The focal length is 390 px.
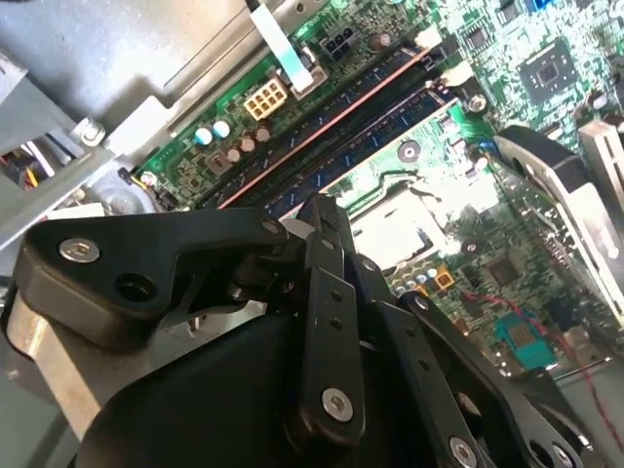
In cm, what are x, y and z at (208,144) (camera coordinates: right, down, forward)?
(-5.2, -4.5, 19.7)

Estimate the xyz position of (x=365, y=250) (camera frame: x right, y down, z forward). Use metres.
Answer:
(0.032, 0.010, 0.227)

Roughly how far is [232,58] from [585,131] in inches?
7.03

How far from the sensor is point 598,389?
0.21m

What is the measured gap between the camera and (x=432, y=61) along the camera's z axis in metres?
0.17

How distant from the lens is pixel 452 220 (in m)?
0.22

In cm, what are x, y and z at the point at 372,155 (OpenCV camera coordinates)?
(2.6, -3.3, 16.3)

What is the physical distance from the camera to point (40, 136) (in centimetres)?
17.7

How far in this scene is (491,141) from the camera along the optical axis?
186 millimetres

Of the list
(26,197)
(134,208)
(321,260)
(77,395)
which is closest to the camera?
(77,395)

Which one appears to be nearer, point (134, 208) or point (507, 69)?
point (507, 69)

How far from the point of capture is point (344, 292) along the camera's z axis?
9.4 cm

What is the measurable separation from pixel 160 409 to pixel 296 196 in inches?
5.39

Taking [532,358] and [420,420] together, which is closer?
[420,420]

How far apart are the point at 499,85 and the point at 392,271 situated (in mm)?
115

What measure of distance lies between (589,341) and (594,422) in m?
0.05

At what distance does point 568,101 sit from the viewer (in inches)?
7.41

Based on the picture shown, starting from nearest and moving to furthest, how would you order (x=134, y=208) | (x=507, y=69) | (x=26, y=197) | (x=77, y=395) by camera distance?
(x=77, y=395)
(x=26, y=197)
(x=507, y=69)
(x=134, y=208)

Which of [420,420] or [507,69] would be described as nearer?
[420,420]

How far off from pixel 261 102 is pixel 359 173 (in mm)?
63

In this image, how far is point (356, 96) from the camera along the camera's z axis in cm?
16.2

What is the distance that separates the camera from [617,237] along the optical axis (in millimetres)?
149

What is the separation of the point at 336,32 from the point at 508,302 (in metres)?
0.20
